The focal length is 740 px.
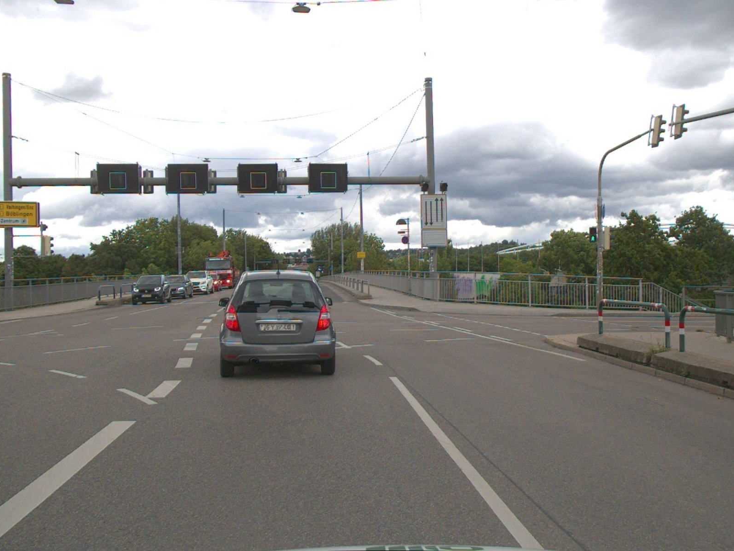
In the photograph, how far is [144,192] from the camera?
115ft

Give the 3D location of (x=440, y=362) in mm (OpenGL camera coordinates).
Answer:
(1274, -1448, -12903)

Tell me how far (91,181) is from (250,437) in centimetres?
2994

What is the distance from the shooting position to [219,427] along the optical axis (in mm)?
7562

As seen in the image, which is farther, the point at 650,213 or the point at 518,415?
the point at 650,213

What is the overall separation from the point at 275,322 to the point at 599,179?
21.5 metres

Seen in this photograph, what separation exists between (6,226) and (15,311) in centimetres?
369

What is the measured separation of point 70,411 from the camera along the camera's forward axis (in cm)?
855

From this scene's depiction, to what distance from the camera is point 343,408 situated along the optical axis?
855 centimetres

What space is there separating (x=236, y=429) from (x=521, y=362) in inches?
268

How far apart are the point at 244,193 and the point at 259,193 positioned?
29.2 inches

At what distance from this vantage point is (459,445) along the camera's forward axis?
6.62 meters

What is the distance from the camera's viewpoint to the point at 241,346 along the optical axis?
34.3ft

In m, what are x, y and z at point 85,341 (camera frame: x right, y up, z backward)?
(-6.86, -1.53, -18.26)

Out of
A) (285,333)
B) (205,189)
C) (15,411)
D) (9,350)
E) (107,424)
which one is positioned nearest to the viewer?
(107,424)

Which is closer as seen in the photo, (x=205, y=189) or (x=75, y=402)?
(x=75, y=402)

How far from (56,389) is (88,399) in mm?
1101

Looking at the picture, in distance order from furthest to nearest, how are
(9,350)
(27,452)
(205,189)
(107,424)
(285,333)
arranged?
(205,189) > (9,350) > (285,333) > (107,424) > (27,452)

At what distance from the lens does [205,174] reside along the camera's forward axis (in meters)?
34.3

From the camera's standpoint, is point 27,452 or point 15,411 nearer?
point 27,452

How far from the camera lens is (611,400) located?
29.9 ft

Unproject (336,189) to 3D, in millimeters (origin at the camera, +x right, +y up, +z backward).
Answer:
(-1425, 3834, -34883)

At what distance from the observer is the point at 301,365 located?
10.7 metres
